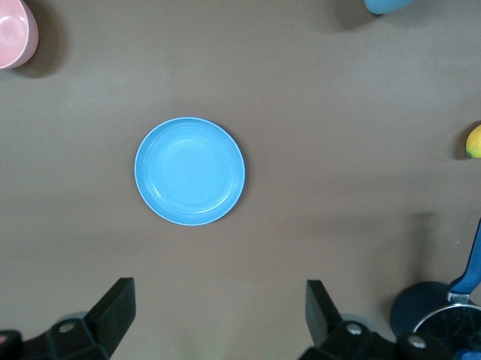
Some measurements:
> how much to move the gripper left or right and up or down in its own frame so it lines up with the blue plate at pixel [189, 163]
Left by 3.3 inches and up by 1.9 inches
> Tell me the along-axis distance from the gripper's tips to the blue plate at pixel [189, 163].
15.1 inches
